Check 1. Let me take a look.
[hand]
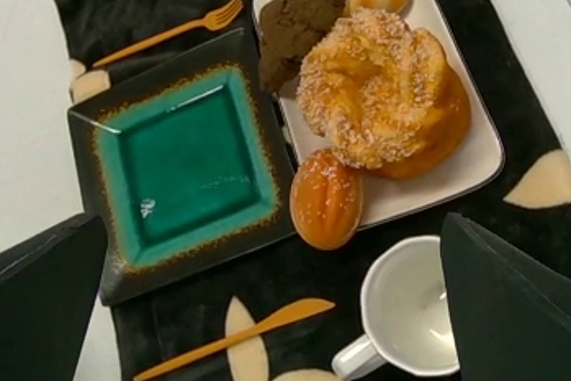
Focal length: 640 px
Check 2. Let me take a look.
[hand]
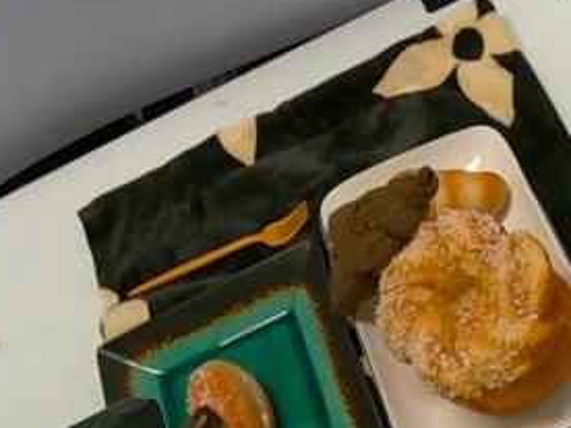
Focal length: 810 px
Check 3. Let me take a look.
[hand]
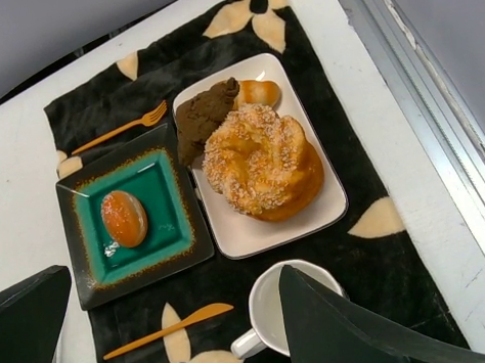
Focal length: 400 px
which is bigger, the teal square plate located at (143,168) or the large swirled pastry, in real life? the teal square plate
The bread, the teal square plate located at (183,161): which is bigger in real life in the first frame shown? the teal square plate
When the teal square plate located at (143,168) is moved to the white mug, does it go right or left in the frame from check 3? right
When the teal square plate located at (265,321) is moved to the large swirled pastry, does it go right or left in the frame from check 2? right
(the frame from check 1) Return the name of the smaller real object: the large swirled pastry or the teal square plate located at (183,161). the large swirled pastry
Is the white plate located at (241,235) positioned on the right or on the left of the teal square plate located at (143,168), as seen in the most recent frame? right
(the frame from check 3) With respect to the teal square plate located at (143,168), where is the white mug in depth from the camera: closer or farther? closer
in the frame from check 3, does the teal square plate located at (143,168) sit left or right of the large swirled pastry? left
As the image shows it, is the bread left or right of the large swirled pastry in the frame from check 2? left
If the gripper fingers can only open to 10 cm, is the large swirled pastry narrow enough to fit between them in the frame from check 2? no
